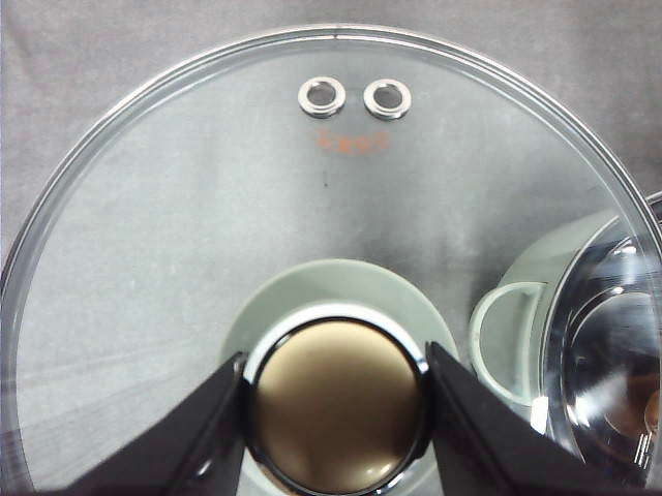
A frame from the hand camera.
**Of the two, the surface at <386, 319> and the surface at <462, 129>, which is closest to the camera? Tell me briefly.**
Pretty sure it's the surface at <386, 319>.

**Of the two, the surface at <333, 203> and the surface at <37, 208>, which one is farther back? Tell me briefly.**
Farther: the surface at <333, 203>

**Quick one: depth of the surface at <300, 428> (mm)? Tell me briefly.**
Looks like 93 mm.

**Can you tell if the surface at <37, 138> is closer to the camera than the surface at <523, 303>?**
no

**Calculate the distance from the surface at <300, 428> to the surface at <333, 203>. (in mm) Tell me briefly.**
roughly 343 mm

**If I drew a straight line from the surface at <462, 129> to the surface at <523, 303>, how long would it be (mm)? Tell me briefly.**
Somewhere around 195 mm.

